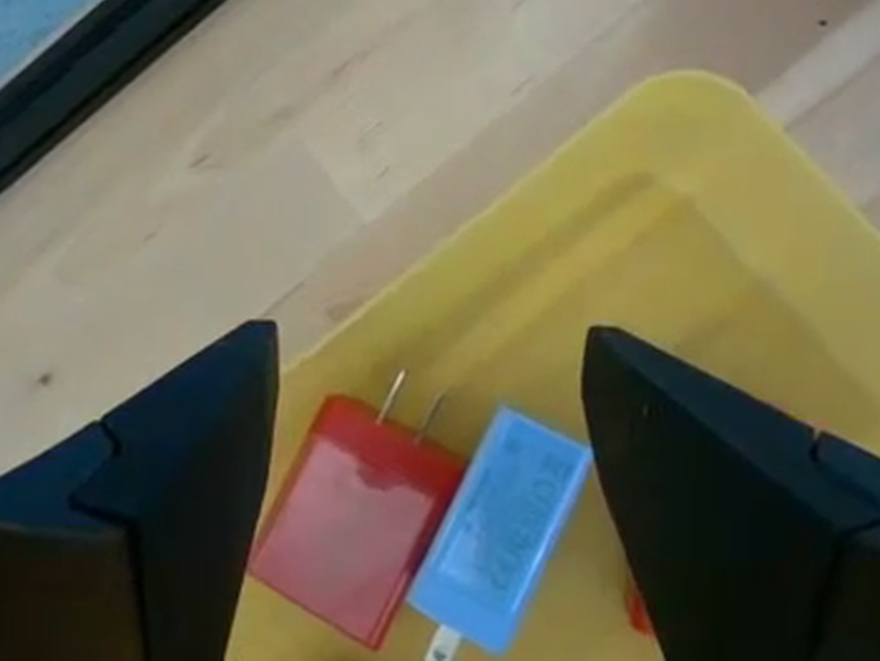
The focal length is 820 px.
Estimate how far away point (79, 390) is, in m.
0.280
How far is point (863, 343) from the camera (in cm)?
23.5
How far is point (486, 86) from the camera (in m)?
0.270
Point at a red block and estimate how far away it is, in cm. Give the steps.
Pixel: (350, 516)
Endpoints: (307, 613), (399, 425)
Size in pixels = √((399 − 307)² + (613 − 425)²) = 209 px
Real size ≈ 5.7 cm
Distance from the camera = focal length × real size / size in pixels = 820 × 5.7 / 209 = 22.4 cm
